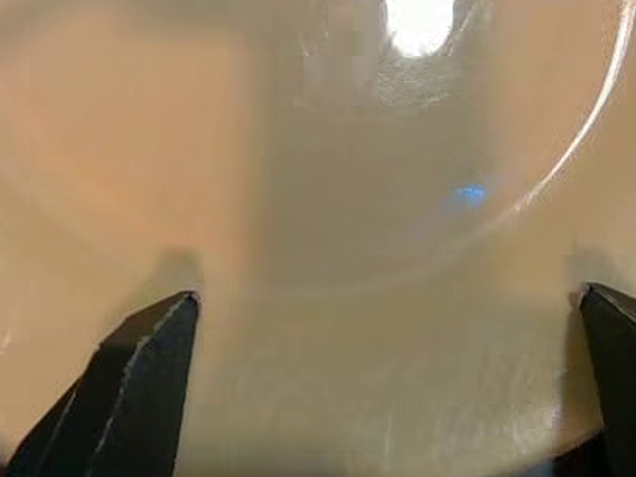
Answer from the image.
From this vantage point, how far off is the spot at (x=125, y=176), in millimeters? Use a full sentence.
From where the picture was taken, the spot at (x=125, y=176) is about 120 mm away.

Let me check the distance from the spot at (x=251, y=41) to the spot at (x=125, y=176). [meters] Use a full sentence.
A straight line from the spot at (x=251, y=41) to the spot at (x=125, y=176) would be 0.035 m long.

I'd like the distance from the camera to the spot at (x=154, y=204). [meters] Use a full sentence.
Measured from the camera, the spot at (x=154, y=204) is 0.120 m away.

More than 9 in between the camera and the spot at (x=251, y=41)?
Nope

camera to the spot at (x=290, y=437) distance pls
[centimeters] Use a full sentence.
The depth of the spot at (x=290, y=437) is 10.3 cm.

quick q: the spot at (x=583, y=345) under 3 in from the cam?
Nope

